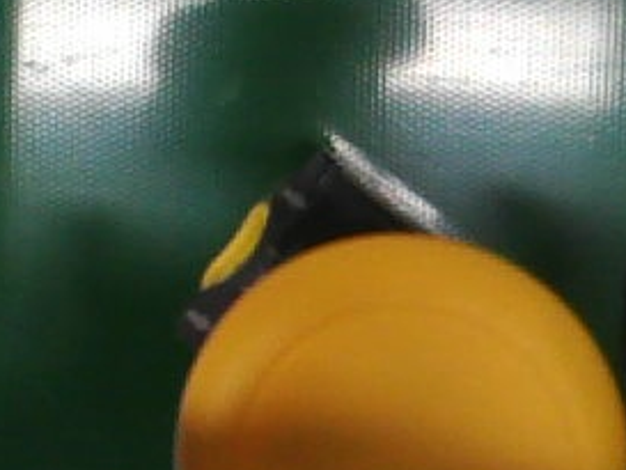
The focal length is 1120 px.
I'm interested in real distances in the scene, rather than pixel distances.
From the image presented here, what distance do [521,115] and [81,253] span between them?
0.070m

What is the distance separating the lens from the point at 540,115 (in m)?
0.168

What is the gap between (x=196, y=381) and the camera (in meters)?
0.110

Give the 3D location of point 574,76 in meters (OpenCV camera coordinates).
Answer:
(0.039, -0.023, 0.167)

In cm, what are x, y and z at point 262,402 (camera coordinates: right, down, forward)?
(-0.5, 1.5, 10.7)

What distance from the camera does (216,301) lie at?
159 millimetres

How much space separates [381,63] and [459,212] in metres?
0.025

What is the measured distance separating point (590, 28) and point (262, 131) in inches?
2.01

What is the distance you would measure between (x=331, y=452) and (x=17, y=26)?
0.092 meters

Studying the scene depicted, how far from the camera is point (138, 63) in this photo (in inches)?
6.59

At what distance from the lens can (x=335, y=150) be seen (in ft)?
0.555

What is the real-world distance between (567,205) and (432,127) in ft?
0.076

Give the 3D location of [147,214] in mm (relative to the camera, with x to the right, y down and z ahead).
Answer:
(-25, -3, 171)

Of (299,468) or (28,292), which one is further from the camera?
(28,292)

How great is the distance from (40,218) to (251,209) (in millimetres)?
32

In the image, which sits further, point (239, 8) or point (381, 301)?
point (239, 8)

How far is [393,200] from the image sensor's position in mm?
170

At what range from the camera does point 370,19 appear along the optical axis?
0.166 metres

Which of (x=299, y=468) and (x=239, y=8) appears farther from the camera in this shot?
(x=239, y=8)

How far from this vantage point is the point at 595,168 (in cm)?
16.9

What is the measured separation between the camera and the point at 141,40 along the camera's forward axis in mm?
167
